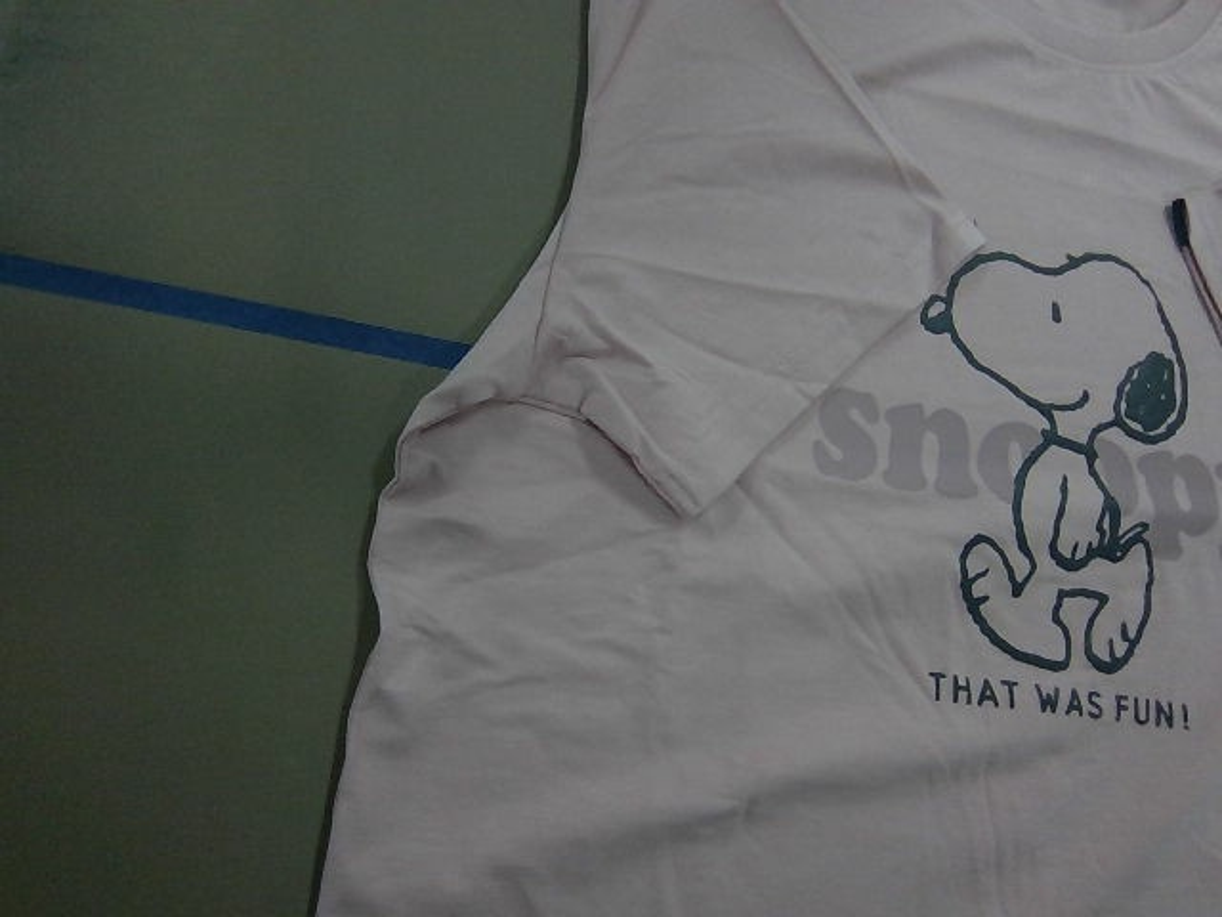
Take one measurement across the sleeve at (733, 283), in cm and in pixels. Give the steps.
Real size ≈ 13.3 cm
Endpoints: (584, 126), (830, 385)
Apparent size = √((830 − 584)² + (385 − 126)²) = 357 px
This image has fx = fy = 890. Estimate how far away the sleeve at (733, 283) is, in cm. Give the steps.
Depth = focal length × real size ÷ apparent size = 890 × 13.3 ÷ 357 = 33.2 cm
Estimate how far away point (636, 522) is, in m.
0.306
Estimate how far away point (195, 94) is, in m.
0.302
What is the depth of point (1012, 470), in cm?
34.2
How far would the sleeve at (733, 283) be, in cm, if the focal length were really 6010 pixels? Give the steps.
Depth = focal length × real size ÷ apparent size = 6010 × 13.3 ÷ 357 = 223.9 cm
